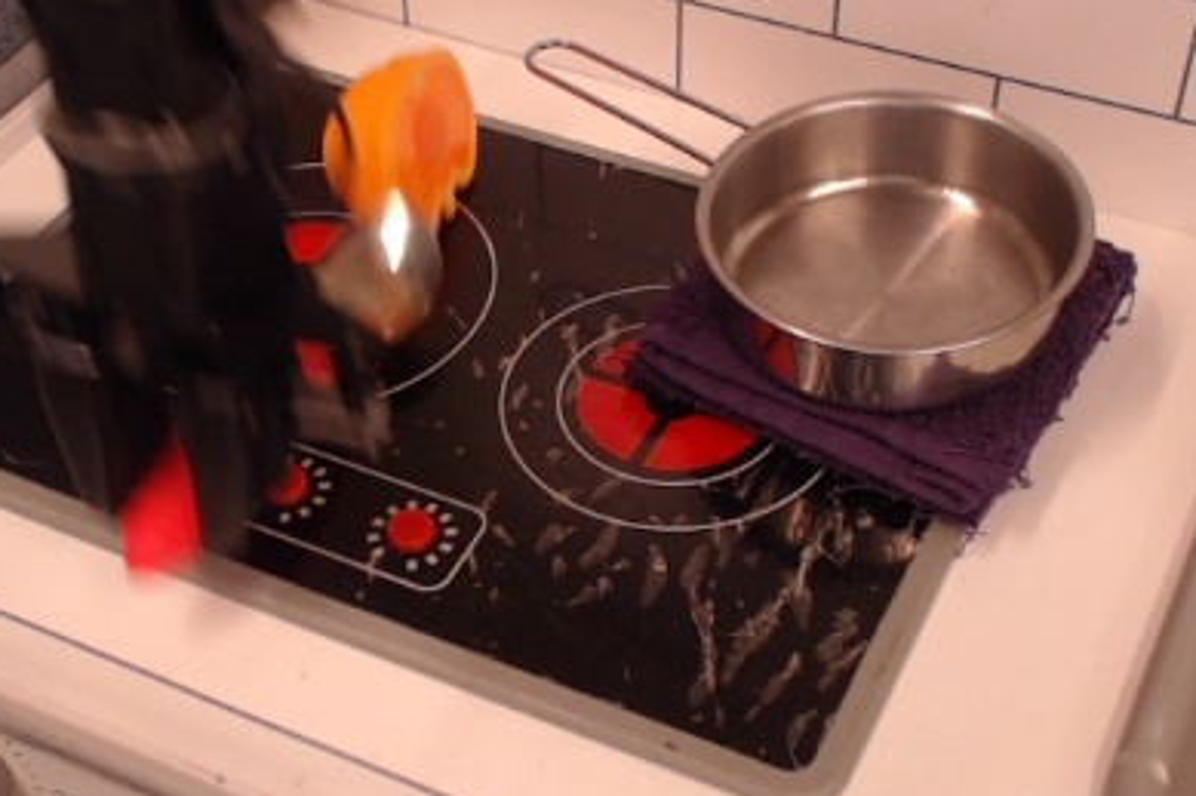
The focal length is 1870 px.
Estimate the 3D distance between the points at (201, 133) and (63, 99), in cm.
2.8
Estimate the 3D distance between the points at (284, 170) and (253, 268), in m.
0.023
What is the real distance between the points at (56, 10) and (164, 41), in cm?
2.1
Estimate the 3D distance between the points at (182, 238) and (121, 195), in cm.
1.5
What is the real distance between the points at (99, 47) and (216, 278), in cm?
5.8
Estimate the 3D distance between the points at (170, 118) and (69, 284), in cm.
5.7
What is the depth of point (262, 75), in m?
0.392
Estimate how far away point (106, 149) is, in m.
0.360
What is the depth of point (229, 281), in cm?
40.2
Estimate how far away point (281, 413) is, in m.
0.408
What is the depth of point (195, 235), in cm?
38.2
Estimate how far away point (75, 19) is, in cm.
35.3
